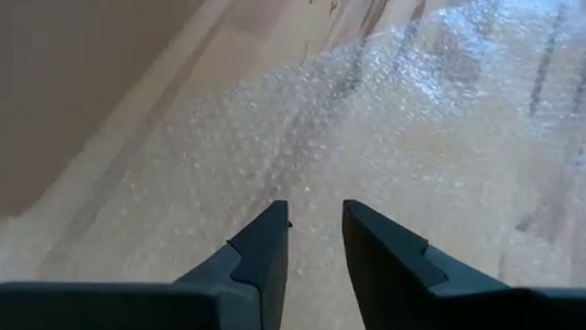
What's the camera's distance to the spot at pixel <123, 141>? 10 in or so.
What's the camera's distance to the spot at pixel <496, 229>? 9 in or so.
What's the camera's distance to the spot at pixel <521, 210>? 10 in or so.
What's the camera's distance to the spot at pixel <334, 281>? 9 in or so.
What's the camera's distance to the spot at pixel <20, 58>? 11 in or so.
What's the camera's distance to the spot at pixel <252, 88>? 11 in or so.
